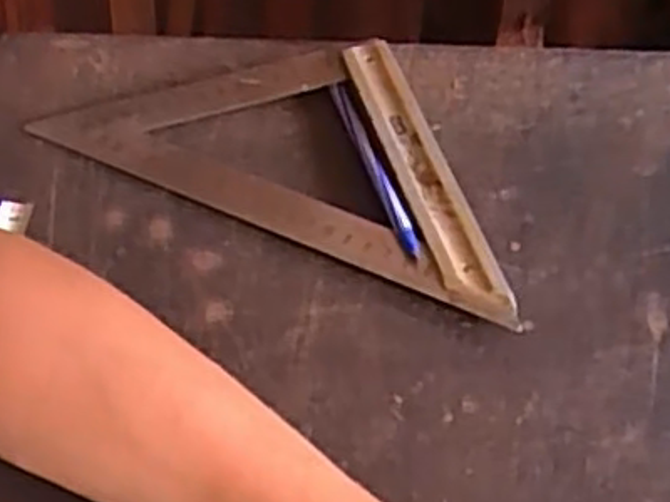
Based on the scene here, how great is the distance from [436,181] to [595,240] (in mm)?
77

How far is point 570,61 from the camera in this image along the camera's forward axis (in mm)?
547

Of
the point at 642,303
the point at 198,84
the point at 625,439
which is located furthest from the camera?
the point at 198,84

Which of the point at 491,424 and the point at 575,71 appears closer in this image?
the point at 491,424

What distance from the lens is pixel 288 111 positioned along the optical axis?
51.7 cm

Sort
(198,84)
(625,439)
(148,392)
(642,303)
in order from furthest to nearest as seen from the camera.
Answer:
(198,84)
(642,303)
(625,439)
(148,392)

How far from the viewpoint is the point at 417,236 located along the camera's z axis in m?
0.455

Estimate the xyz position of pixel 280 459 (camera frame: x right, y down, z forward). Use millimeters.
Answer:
(-18, 70, 335)

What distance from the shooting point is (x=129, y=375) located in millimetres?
343

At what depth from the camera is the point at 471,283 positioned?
0.439m

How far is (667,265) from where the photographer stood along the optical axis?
463mm

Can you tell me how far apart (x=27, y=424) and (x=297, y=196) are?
17.5 cm

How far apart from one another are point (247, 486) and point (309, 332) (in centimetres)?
11.6

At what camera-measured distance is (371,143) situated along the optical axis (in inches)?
19.39

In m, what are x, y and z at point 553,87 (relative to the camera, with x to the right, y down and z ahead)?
(0.114, -0.085, 0.535)

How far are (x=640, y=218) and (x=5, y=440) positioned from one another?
0.980 feet

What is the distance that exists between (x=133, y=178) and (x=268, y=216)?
0.072 metres

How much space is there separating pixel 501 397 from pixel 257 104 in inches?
7.94

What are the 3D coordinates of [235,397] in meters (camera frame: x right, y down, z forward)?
(-0.035, 0.052, 0.352)

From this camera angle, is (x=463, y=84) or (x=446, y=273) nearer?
(x=446, y=273)

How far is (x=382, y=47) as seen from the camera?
52.3 cm

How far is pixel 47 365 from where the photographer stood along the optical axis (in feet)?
1.136
